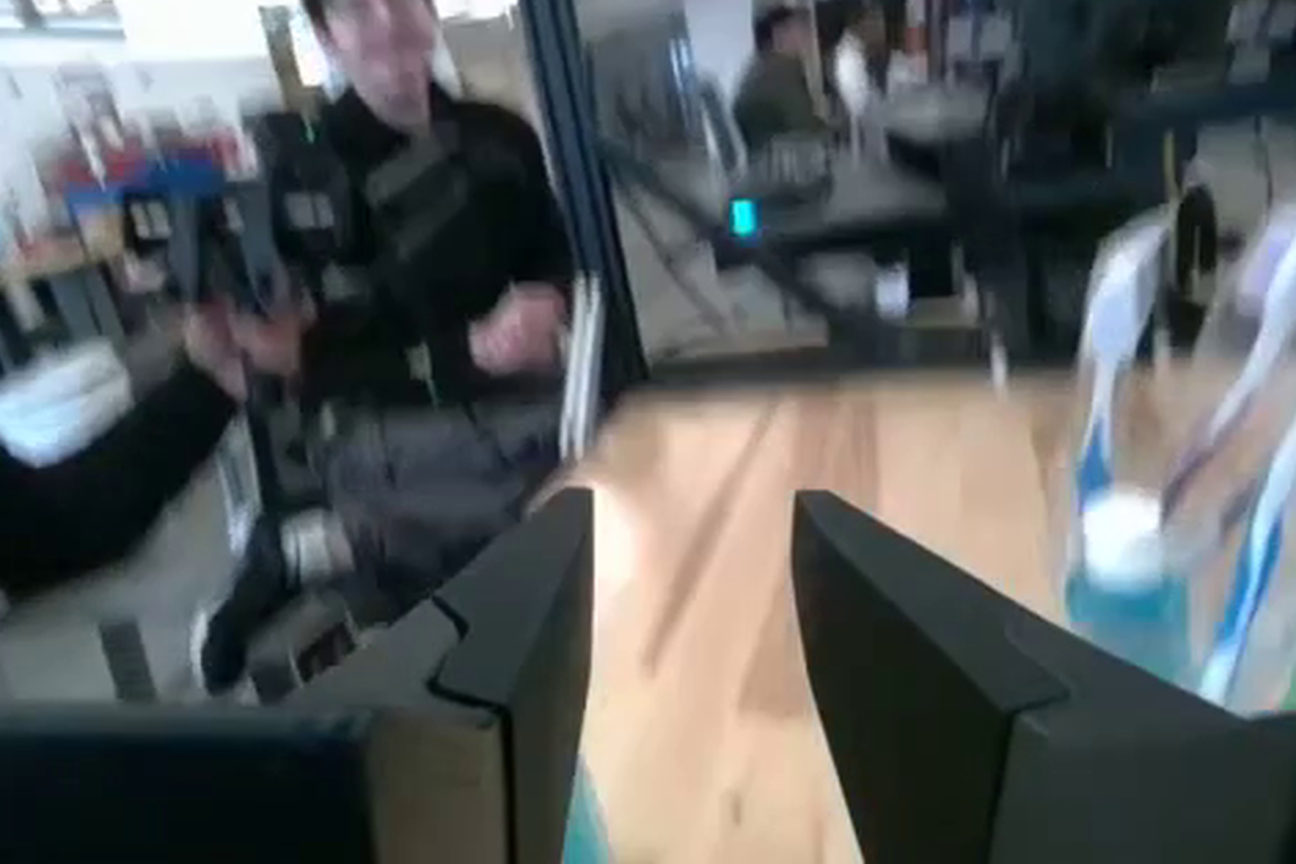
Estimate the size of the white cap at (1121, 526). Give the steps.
Actual size ≈ 3.2 cm
Edge pixels: (1117, 487), (1127, 586)
Size in the image = √((1127 − 1117)² + (586 − 487)²) = 100 px
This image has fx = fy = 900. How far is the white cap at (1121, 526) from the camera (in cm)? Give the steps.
Distance from the camera = focal length × actual size / size in the image = 900 × 3.2 / 100 = 28.8 cm
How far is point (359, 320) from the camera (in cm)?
85.3
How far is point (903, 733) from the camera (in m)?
0.073
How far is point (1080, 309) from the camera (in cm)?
64.0
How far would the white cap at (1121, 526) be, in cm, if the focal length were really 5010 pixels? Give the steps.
Distance from the camera = focal length × actual size / size in the image = 5010 × 3.2 / 100 = 160.3 cm
